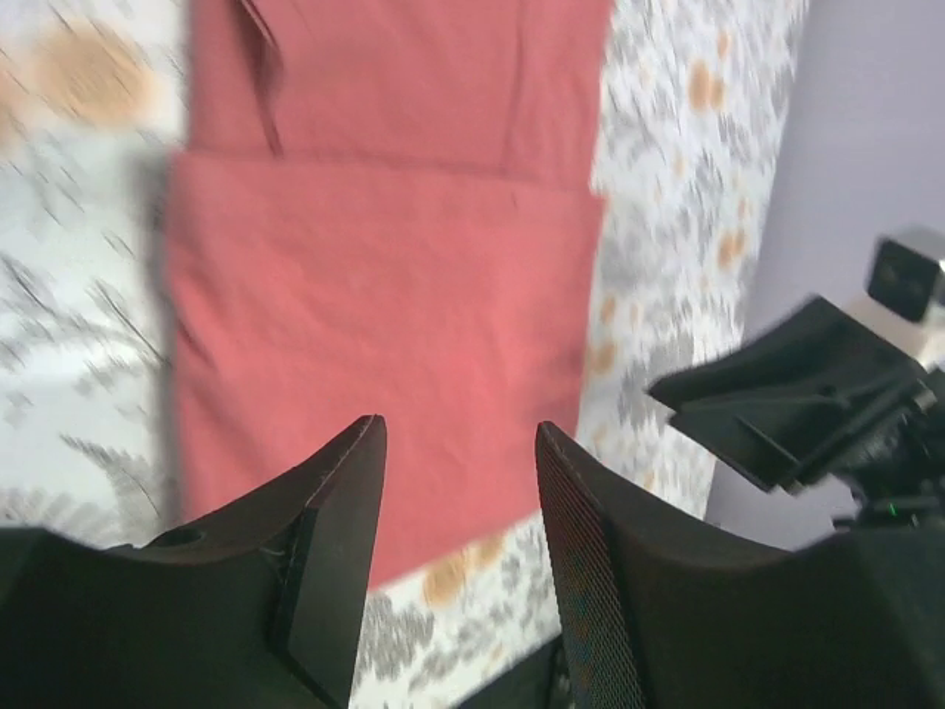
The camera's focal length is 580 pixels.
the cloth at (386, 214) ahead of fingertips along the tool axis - 123mm
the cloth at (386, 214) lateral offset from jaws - 31mm to the left
